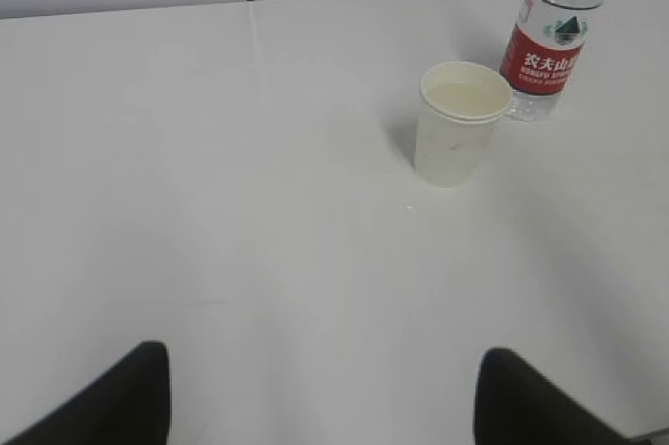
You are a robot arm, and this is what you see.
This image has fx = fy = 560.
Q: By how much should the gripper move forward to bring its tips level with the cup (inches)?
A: About 12.6 in along the axis.
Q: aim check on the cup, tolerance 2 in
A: no
